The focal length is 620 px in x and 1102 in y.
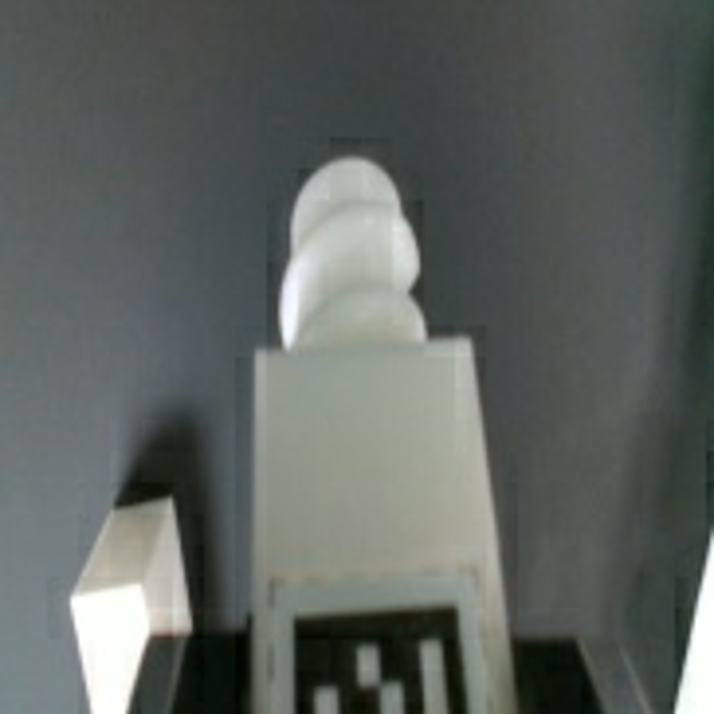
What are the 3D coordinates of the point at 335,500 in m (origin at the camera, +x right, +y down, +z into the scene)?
(-0.003, 0.010, 0.076)

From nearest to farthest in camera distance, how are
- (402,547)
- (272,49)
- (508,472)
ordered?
(402,547) < (272,49) < (508,472)

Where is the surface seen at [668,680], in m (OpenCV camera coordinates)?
(0.102, 0.060, 0.208)

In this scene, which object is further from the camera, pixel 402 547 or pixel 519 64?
pixel 519 64

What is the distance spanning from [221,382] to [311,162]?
0.048 metres

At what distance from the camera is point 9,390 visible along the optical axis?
0.191 meters

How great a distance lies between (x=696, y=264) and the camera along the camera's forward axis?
18.2 centimetres

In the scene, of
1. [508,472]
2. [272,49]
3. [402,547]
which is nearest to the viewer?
[402,547]

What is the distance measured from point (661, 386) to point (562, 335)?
3.1 centimetres

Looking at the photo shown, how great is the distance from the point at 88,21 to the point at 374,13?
0.262 feet

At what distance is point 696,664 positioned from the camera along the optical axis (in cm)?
20.2

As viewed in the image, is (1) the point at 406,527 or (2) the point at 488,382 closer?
(1) the point at 406,527

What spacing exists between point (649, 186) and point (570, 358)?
3.4 centimetres

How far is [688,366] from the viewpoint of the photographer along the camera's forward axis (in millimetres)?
188

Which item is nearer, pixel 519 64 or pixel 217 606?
pixel 519 64

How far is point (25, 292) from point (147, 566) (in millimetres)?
61

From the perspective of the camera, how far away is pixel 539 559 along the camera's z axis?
0.200 meters

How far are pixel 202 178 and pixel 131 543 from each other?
2.55 inches

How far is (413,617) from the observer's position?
0.072 meters

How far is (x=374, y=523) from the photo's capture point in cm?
7.6

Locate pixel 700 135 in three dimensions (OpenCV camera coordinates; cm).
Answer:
(9.5, -3.5, 17.5)

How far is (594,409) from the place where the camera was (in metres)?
0.191

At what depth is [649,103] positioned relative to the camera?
6.85 inches
